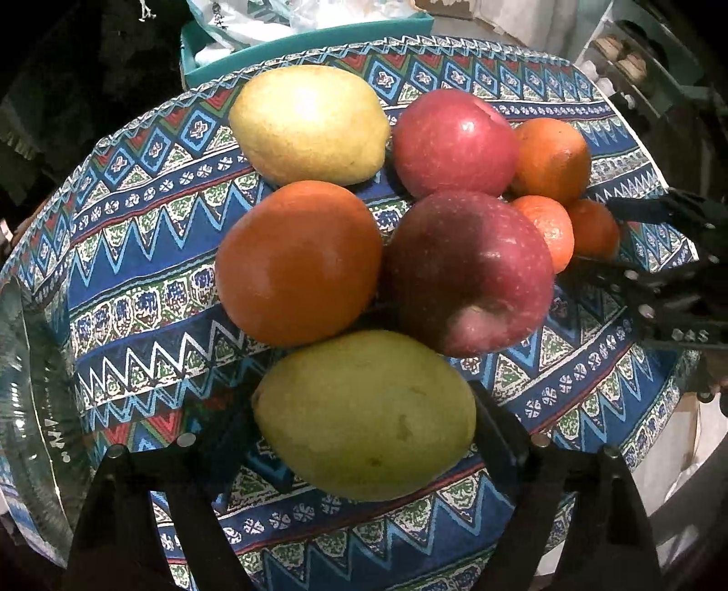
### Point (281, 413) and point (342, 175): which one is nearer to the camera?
point (281, 413)

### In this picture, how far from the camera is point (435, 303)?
4 inches

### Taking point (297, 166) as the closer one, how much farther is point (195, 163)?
1 inch

